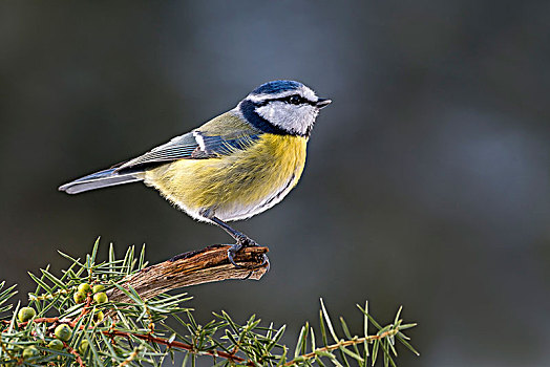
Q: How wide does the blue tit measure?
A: 53 millimetres
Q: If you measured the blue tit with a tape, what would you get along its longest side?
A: 113 millimetres
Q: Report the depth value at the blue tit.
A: 354 millimetres
